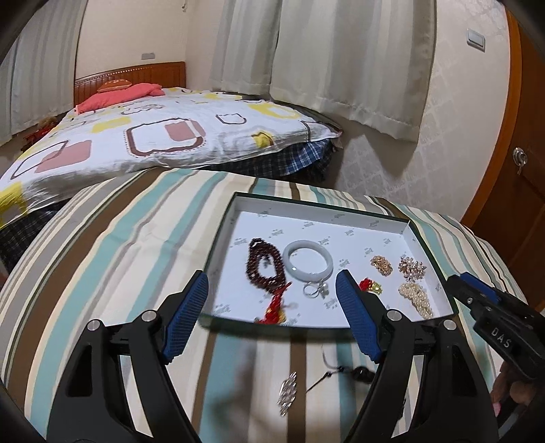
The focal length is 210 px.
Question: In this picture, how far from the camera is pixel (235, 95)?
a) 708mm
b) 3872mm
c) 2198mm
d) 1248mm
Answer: d) 1248mm

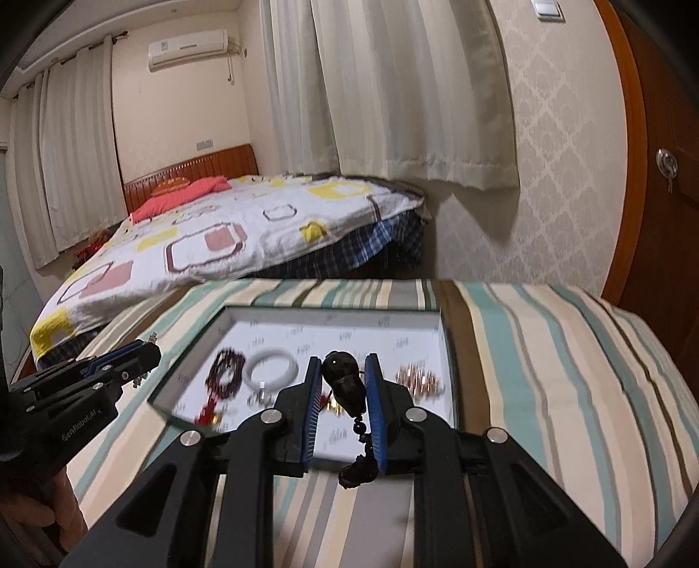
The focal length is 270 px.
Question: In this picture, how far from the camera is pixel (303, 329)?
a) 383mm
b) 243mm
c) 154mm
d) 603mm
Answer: a) 383mm

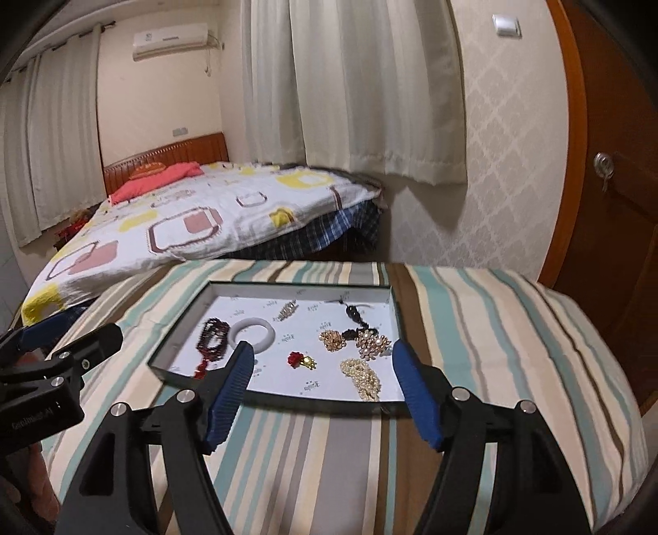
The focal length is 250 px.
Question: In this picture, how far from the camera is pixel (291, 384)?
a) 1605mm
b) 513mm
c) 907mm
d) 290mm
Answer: d) 290mm

